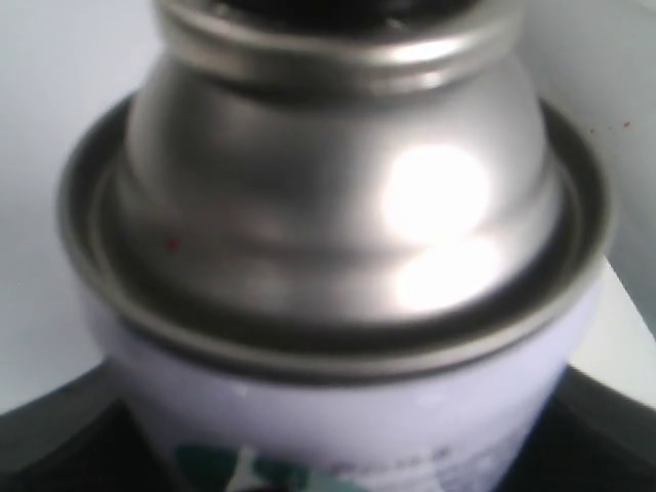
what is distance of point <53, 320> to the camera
approx. 222 mm

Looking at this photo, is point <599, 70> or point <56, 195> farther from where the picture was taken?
point <599, 70>

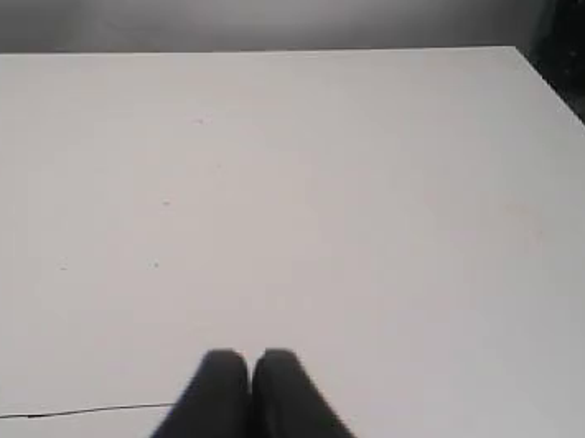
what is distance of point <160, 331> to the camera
approx. 397 mm

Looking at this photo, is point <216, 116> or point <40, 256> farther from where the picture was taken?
point <216, 116>

